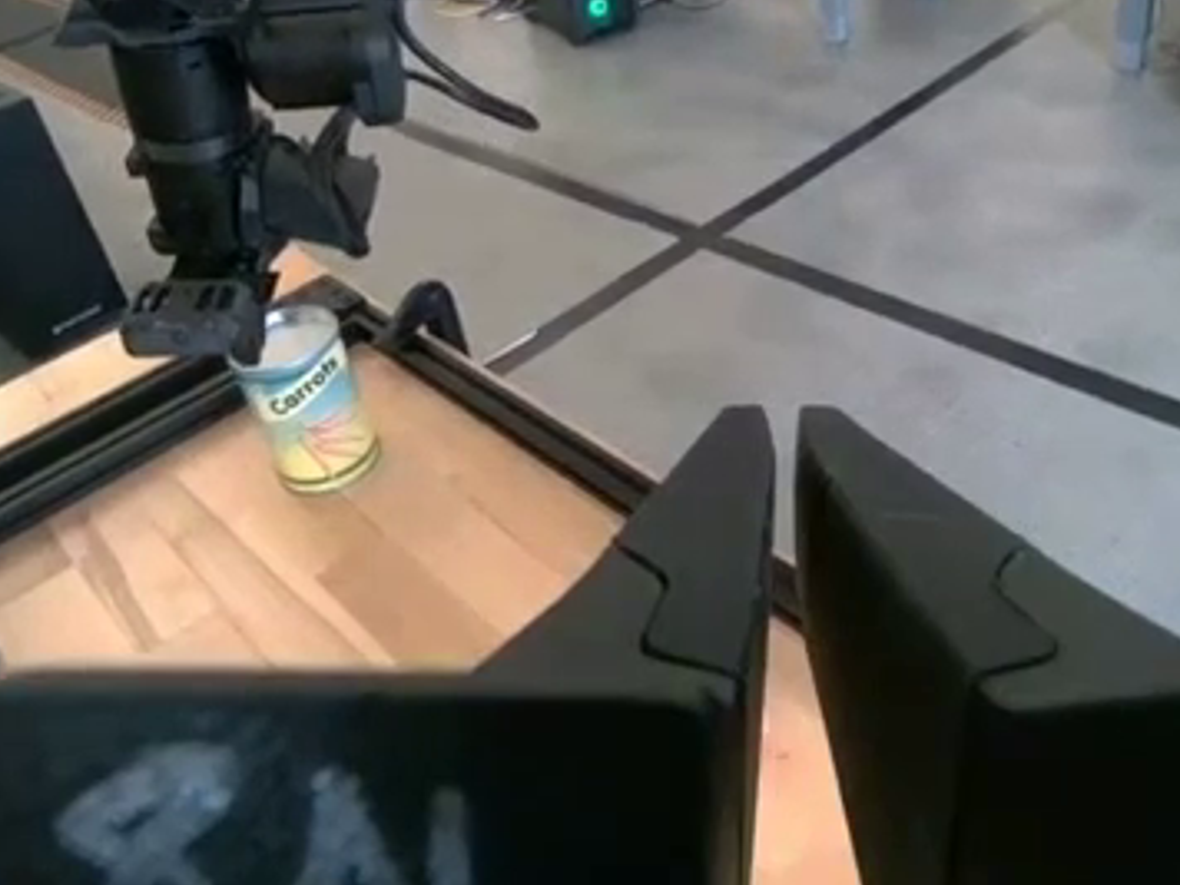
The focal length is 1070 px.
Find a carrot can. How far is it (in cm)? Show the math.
Position in the image: (303, 415)
Edge pixels: (254, 413), (355, 381)
Span in pixels = √((355 − 254)² + (413 − 381)²) = 106 px
True span ≈ 6.2 cm
Distance from the camera = focal length × true span ÷ span in pixels = 1070 × 6.2 ÷ 106 = 62.6 cm
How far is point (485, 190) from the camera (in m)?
3.035
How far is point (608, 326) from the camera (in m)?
2.371
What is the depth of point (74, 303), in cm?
257.8
